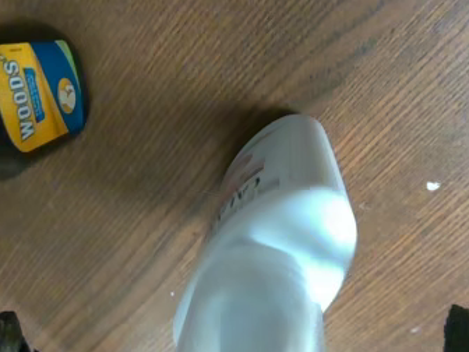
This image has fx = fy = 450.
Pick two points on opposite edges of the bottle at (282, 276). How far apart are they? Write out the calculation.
Real size: about 3.5 cm
Opposite edges: (196, 264), (341, 285)
Size in the image = sqrt((341 - 196)^2 + (285 - 264)^2) = 147 px
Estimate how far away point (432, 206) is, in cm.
19.3
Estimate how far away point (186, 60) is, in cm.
18.8
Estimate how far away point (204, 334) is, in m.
0.090
